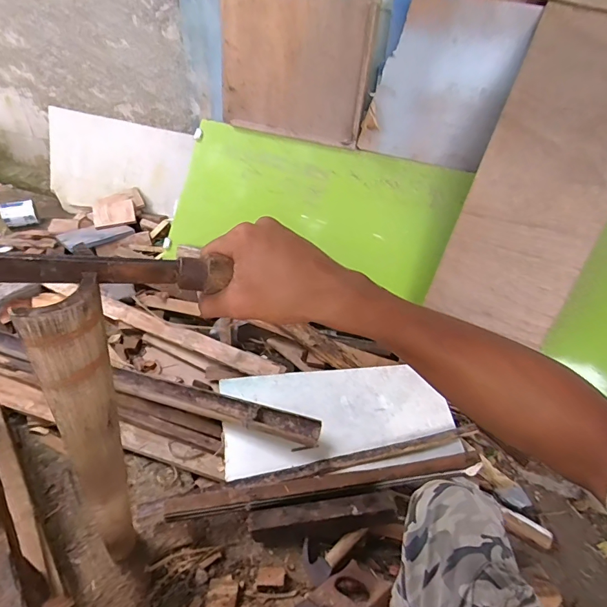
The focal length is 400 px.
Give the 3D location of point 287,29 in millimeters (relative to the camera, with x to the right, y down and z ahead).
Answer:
(-48, -825, 1217)

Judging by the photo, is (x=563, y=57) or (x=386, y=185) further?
(x=386, y=185)

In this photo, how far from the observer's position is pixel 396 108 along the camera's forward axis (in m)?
1.165

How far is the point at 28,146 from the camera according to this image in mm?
2069

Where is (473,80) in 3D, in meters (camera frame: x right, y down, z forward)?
(0.433, -0.569, 1.032)

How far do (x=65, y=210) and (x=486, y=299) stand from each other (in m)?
1.945

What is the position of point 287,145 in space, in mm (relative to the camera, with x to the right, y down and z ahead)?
(-54, -517, 1324)

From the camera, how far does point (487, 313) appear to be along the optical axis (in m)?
1.149

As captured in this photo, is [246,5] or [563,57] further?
[246,5]

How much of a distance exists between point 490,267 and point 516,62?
496 mm

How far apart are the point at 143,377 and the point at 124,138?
44.74 inches

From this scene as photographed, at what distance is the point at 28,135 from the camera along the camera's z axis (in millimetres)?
2027

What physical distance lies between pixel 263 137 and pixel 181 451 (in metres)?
1.008

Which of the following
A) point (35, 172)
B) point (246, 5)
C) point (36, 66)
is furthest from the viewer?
point (35, 172)

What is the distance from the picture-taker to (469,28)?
0.948 metres

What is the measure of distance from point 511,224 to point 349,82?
619 mm

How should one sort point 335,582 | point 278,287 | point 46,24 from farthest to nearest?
point 46,24 → point 335,582 → point 278,287

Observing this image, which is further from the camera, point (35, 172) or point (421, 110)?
point (35, 172)

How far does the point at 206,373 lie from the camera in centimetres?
122.1

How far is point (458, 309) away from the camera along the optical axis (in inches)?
46.57

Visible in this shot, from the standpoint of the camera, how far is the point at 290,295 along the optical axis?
0.292 meters

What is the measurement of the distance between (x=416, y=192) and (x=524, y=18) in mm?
483

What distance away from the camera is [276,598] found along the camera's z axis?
83.7cm
